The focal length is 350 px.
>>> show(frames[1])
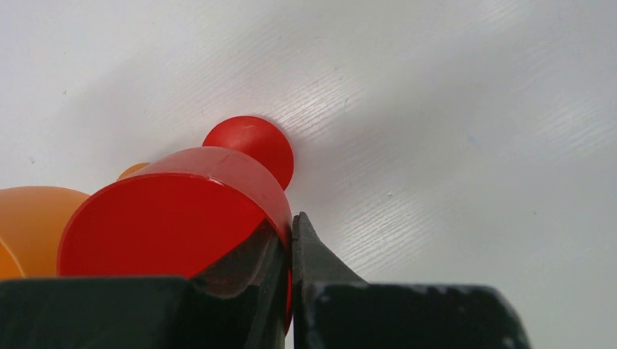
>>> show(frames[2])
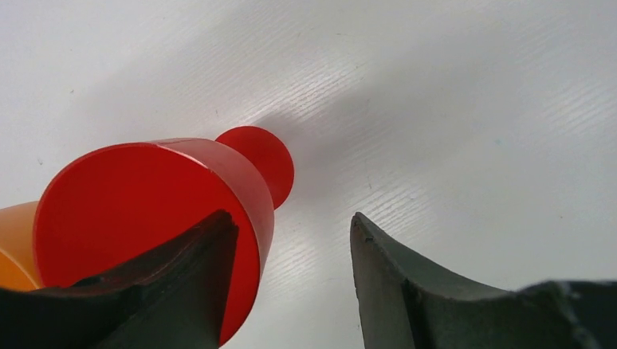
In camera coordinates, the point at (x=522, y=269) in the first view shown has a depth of 28.1 centimeters.
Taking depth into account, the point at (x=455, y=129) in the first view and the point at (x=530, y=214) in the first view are 9.1 centimeters apart.
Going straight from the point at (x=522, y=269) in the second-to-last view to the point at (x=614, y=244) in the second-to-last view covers 7.0 centimeters.
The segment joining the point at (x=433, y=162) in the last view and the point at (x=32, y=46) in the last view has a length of 33.4 centimeters.
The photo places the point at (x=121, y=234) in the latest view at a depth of 12.9 centimeters.
